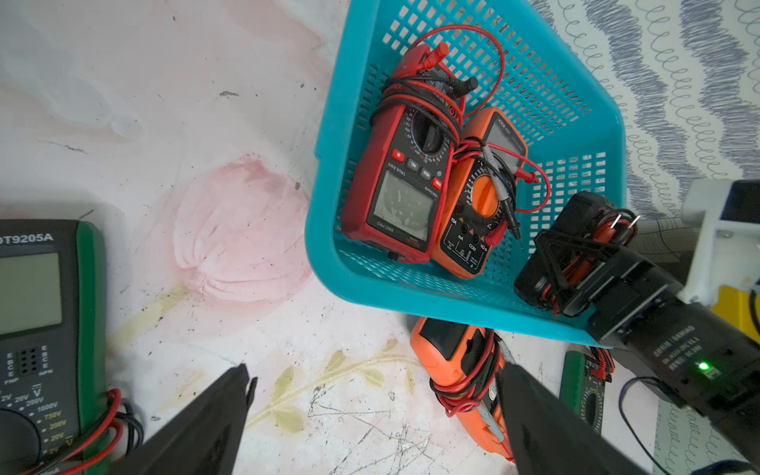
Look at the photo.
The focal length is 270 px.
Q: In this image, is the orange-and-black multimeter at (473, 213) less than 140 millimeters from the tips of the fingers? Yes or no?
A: No
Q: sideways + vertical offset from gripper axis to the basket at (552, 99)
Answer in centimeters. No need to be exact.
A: The alignment correction needed for the basket at (552, 99) in the gripper frame is 20 centimeters to the right and 8 centimeters up.
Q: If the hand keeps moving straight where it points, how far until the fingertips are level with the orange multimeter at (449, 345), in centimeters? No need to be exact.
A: Around 11 centimeters to go.
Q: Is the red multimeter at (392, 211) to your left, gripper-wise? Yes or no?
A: No
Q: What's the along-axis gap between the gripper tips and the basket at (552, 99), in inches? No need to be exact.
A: Something like 11 inches.
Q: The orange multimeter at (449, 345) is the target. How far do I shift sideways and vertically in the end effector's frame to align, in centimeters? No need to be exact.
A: It's 7 centimeters to the right and 11 centimeters down.
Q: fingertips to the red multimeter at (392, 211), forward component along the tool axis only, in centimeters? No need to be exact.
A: Still 13 centimeters.
